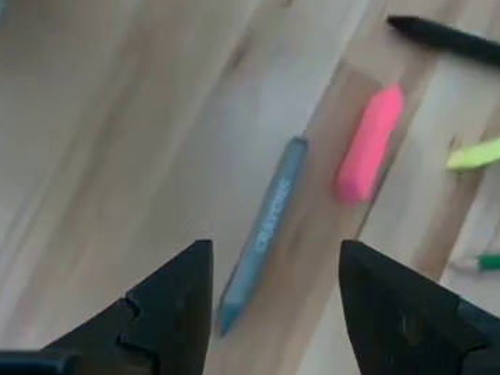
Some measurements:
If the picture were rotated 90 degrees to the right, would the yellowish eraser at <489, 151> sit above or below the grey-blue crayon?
below

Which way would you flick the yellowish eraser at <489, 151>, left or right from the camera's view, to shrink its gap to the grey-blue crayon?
left

